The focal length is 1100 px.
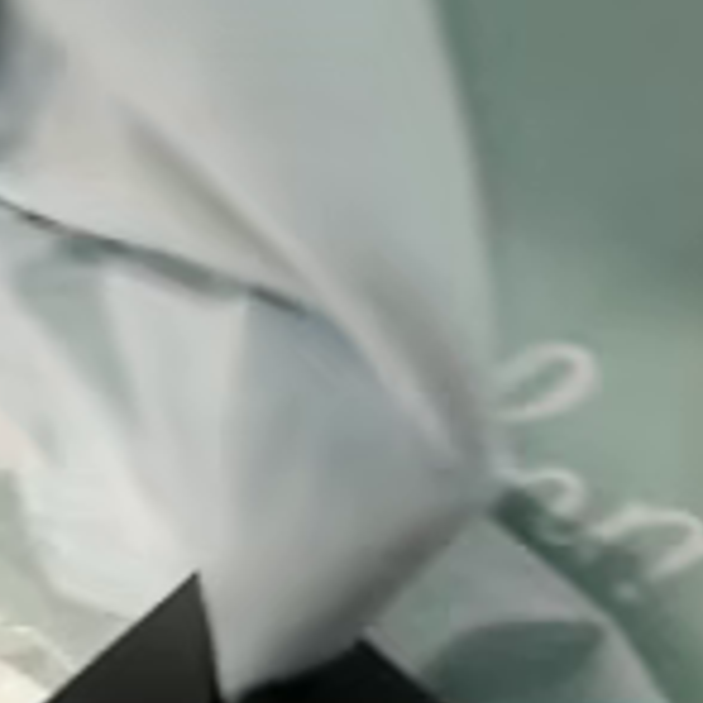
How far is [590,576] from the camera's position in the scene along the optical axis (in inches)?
7.58

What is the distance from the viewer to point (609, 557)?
18.8 centimetres

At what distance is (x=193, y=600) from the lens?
0.560 feet

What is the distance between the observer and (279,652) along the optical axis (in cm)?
15.3

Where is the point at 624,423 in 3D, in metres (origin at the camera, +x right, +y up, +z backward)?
(0.041, -0.011, -0.170)

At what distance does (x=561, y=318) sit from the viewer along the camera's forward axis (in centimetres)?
16.6

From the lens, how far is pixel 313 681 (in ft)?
0.465

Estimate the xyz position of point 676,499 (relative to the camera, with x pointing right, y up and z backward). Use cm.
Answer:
(4.9, -2.3, -17.3)

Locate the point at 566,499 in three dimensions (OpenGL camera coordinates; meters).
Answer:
(0.035, -0.025, -0.186)

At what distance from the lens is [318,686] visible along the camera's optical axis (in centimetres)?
14.0

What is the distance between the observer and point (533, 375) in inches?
6.93

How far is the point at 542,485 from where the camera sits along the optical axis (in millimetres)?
187
